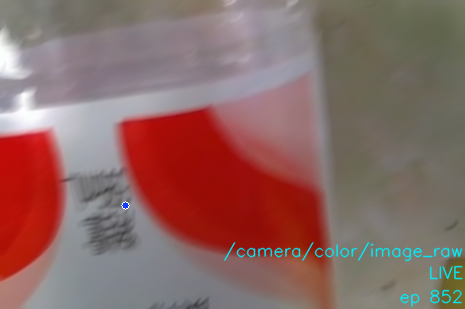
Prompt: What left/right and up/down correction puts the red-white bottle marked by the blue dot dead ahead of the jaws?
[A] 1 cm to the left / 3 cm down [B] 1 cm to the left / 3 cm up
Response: B

